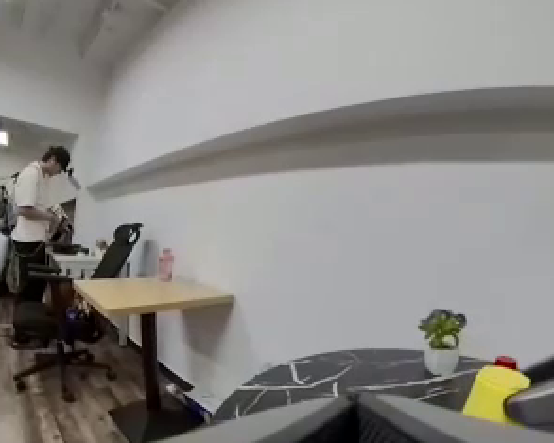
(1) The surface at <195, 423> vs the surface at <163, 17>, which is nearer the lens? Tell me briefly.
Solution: The surface at <195, 423>, I think.
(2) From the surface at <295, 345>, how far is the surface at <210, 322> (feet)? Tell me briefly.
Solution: 2.0 feet or so.
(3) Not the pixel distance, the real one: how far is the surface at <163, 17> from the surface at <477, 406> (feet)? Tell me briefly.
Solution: They're about 11.1 feet apart.
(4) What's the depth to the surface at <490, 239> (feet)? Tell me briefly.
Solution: 2.2 feet, roughly.
